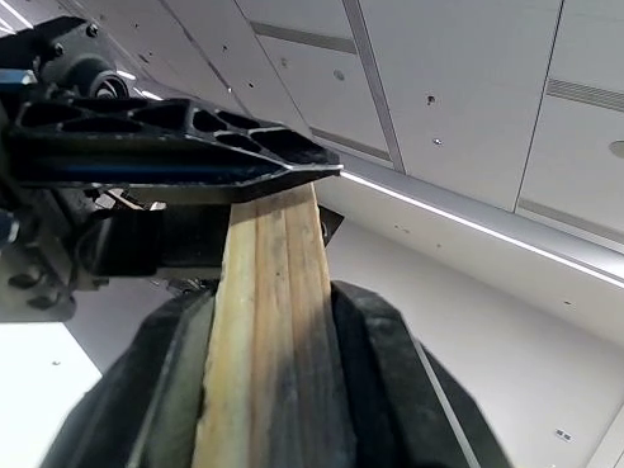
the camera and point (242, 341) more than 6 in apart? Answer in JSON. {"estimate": false}
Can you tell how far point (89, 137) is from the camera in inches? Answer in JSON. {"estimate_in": 3.7}
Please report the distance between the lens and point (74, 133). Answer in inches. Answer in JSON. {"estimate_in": 3.7}
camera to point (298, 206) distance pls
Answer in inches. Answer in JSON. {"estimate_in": 4.4}
